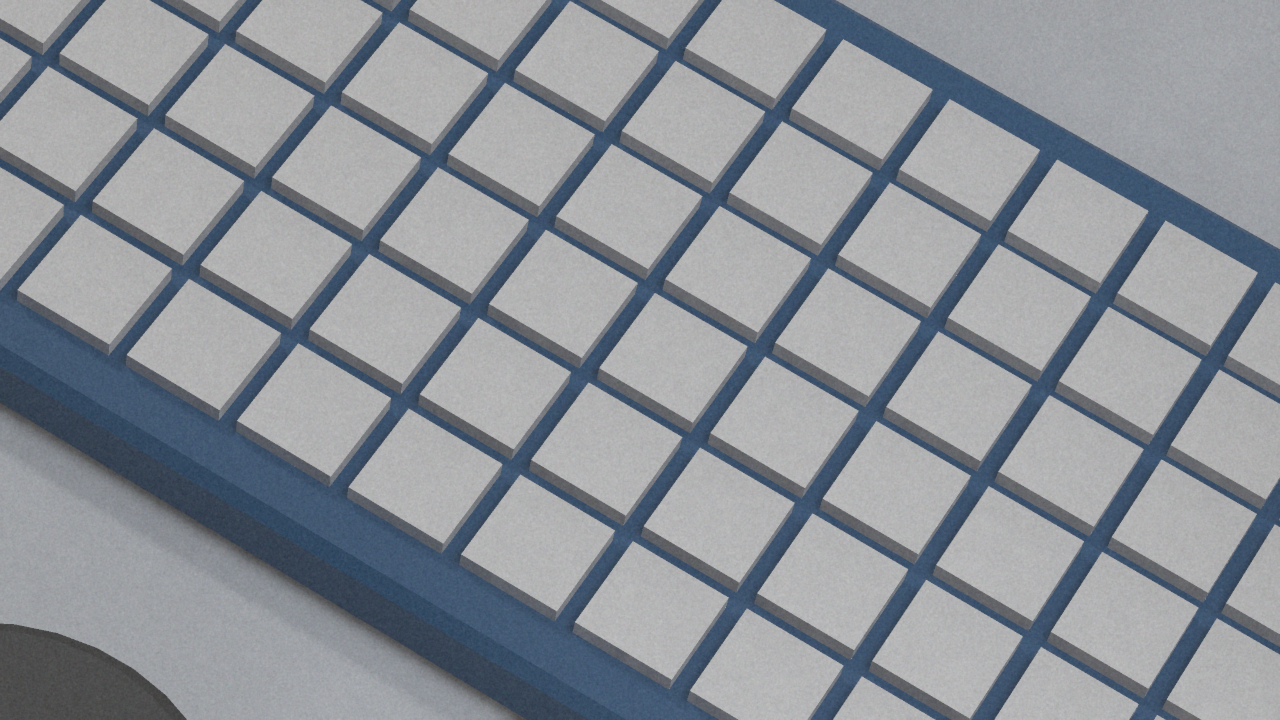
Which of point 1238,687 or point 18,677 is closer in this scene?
point 18,677

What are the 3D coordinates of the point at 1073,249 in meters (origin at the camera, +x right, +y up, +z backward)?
(0.065, 0.017, -0.690)

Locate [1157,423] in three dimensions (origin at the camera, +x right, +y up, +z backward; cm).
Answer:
(7.6, -0.9, -67.5)

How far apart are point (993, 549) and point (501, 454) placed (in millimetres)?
72

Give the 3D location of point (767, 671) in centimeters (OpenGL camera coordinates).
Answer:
(1.8, -4.4, -64.5)

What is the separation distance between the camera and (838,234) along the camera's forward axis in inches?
27.14

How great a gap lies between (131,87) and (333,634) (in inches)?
3.53

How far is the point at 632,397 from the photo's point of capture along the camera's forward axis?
2.194 ft

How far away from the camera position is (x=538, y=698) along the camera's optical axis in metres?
0.646

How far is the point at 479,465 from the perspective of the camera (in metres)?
0.656

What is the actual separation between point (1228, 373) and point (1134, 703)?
0.201 ft

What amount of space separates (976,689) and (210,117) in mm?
143

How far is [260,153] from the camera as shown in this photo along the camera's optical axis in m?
0.680

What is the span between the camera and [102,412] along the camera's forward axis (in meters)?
0.657

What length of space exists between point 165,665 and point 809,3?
0.149 m

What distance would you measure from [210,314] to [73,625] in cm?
4.9

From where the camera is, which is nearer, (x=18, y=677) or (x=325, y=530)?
(x=18, y=677)

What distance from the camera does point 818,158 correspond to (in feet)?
2.272

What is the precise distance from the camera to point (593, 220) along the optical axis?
0.681 m

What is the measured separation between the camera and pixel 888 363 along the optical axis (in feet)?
2.213
